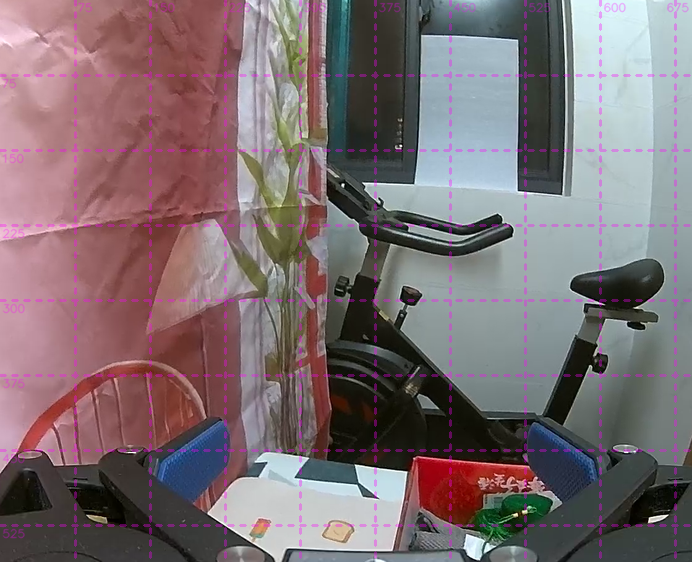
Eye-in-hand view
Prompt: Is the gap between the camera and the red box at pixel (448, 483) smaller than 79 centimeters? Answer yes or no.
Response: yes

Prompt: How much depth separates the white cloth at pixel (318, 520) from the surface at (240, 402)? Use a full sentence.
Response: The depth of the surface at (240, 402) minus the depth of the white cloth at pixel (318, 520) comes out to 9.7 centimeters.

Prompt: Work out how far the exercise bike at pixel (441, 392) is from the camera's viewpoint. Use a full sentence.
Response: Seen from the camera, the exercise bike at pixel (441, 392) lies at a depth of 115.8 centimeters.

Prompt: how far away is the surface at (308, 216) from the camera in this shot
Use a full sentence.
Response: The camera sees the surface at (308, 216) at a depth of 93.0 centimeters.

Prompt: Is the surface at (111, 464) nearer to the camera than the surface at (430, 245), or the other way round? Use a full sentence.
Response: Checking the surface at (430, 245) against the surface at (111, 464), the one with less depth is the surface at (111, 464).

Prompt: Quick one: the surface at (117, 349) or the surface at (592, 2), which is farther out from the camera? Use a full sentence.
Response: From the camera's viewpoint, the farther of the surface at (592, 2) and the surface at (117, 349) is the surface at (592, 2).

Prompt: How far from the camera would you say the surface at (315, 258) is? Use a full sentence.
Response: The surface at (315, 258) has a depth from the camera of 99.2 centimeters.

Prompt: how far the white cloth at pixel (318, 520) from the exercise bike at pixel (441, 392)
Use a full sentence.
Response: Measured point to point, the white cloth at pixel (318, 520) and the exercise bike at pixel (441, 392) are 61.1 centimeters apart.

